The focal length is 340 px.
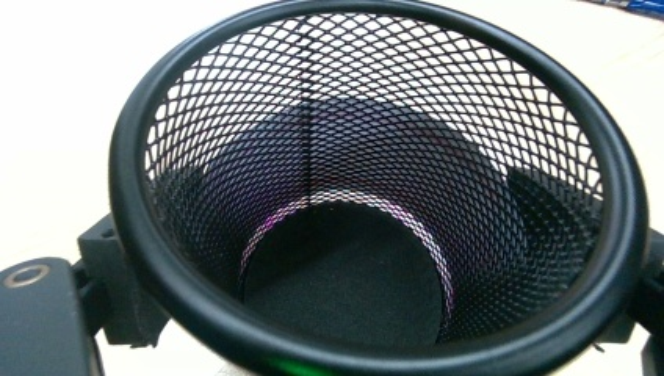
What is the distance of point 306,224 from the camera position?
156mm

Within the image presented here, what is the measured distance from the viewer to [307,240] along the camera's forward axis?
0.150 m

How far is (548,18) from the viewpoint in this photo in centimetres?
28.3

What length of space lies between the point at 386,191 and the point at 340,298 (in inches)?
2.04

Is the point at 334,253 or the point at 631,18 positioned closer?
the point at 334,253

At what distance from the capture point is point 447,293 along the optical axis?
134 millimetres

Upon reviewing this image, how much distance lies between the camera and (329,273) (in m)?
0.140

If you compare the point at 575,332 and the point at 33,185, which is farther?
the point at 33,185

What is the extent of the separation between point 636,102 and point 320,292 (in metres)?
0.242

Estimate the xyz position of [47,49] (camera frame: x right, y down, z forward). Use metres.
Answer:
(-0.200, -0.098, 0.237)

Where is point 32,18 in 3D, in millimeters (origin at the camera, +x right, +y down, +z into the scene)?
(-231, -131, 260)

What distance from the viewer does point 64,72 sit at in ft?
0.730

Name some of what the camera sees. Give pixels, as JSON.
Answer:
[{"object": "mesh cup", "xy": [376, 195]}]

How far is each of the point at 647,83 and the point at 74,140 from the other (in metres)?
0.367

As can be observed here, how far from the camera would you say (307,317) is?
127mm

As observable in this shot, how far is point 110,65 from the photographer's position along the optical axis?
0.751ft

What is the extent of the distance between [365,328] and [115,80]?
218 mm

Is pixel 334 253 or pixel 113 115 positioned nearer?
pixel 334 253
